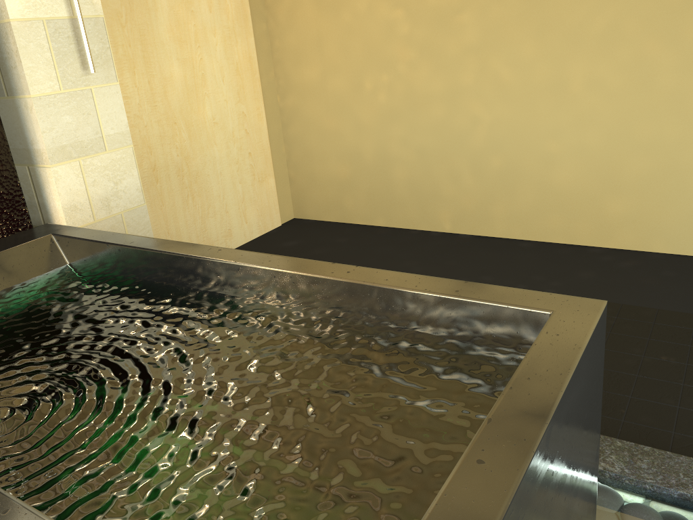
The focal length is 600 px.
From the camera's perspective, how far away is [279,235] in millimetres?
4410

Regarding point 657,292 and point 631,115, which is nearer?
point 657,292

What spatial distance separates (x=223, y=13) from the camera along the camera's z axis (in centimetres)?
392

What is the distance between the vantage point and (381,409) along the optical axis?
122cm

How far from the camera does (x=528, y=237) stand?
3.80m

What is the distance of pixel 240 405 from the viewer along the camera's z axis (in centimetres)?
128

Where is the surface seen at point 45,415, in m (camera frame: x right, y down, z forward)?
(-0.67, 0.36, 1.33)

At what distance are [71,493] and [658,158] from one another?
127 inches

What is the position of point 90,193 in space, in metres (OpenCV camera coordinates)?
(-1.23, -0.28, 2.88)

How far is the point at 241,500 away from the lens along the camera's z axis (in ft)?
3.34

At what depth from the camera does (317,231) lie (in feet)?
14.5

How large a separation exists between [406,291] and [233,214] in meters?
2.89

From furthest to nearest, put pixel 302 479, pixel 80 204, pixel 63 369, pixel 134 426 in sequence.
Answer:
1. pixel 80 204
2. pixel 63 369
3. pixel 134 426
4. pixel 302 479

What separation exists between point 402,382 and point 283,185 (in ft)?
11.4

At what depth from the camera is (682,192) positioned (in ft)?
10.6

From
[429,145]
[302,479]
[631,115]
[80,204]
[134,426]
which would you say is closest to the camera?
[302,479]

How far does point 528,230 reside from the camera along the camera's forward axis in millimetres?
3782

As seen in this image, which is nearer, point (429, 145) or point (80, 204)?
point (80, 204)

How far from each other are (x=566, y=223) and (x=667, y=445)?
1.90m

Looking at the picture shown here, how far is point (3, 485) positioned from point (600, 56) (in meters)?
3.27

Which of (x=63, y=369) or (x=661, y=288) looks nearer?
(x=63, y=369)

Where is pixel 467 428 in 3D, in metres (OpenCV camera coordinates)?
(0.23, 0.33, 1.13)

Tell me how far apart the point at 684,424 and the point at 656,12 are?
209 centimetres
